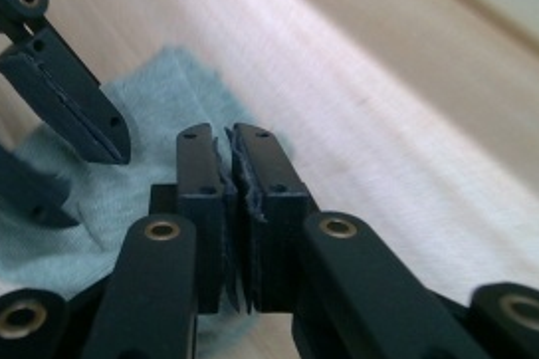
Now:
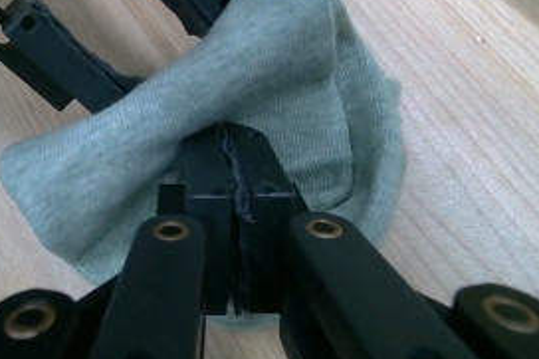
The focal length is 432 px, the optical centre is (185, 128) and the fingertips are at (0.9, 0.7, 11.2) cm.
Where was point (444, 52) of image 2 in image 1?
[335, 108]
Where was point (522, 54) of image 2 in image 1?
[396, 111]
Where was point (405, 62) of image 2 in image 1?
[302, 118]
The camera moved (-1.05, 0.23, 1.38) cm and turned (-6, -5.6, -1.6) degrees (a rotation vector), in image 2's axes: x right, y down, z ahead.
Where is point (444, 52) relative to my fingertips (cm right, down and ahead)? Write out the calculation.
Same point in image 1: (335, 108)
Lens distortion: small
With the camera's turn undone = (335, 108) rotated by (6, 5.6, 1.6) degrees = (387, 66)
Disparity in x = 387 - 444 = -57 px
Pixels from centre = 387 - 185 = 202 px
Depth = (focal length * move right - pixels from centre * move ahead) / disparity = (432 * (-1.05) - 202 * 1.38) / (-57) = (-453.6 - 278.76) / (-57) = -732.36 / (-57) = 12.8 cm
Right of the camera = (x - centre x) * depth / focal length = (444 - 185) * 12.8 / 432 = 7.7 cm
Down from the camera = (y - centre y) * depth / focal length = (52 - 128) * 12.8 / 432 = -2.3 cm
Offset = (right, down, depth) - fingertips = (7.7, -2.3, 12.8) - (0.9, 0.7, 11.2) = (6.8, -3.0, 1.6) cm
If I closed now, would that point be between the fingertips? no
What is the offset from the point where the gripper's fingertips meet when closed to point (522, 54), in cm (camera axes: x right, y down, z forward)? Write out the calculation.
Same point in image 1: (396, 111)
Lens distortion: small
With the camera's turn undone = (396, 111) rotated by (6, 5.6, 1.6) degrees = (455, 70)
Disparity in x = 455 - 522 = -67 px
Pixels from centre = 455 - 185 = 270 px
Depth = (focal length * move right - pixels from centre * move ahead) / disparity = (432 * (-1.05) - 270 * 1.38) / (-67) = (-453.6 - 372.6) / (-67) = -826.2 / (-67) = 12.3 cm
Right of the camera = (x - centre x) * depth / focal length = (522 - 185) * 12.3 / 432 = 9.6 cm
Down from the camera = (y - centre y) * depth / focal length = (54 - 128) * 12.3 / 432 = -2.1 cm
Offset = (right, down, depth) - fingertips = (9.6, -2.1, 12.3) - (0.9, 0.7, 11.2) = (8.7, -2.8, 1.1) cm
If I closed now, would that point be between the fingertips? no
